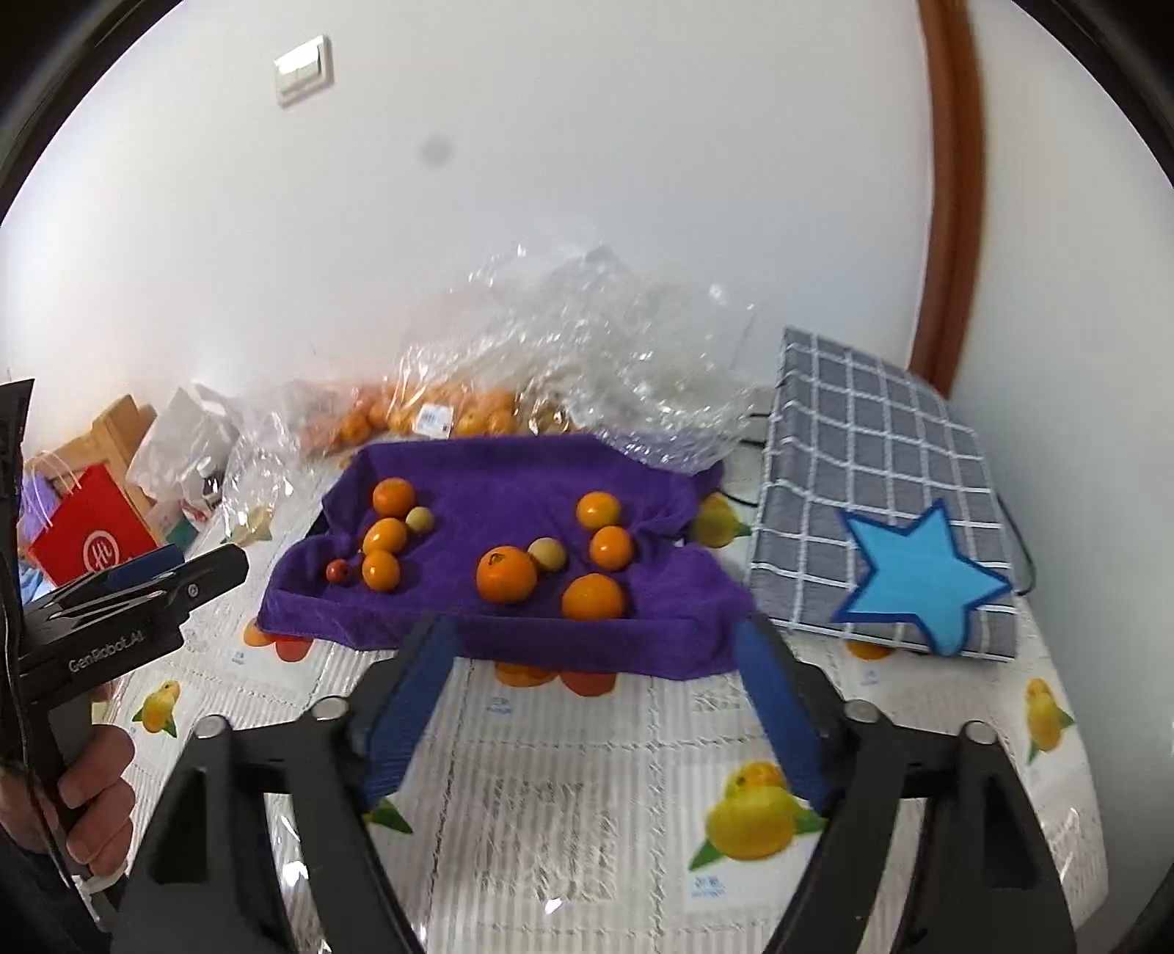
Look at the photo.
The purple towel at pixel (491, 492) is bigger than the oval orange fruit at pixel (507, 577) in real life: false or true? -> true
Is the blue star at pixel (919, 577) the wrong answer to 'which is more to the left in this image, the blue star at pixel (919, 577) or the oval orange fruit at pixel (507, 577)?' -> yes
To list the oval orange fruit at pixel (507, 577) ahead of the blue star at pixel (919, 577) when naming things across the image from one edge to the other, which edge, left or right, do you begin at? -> left
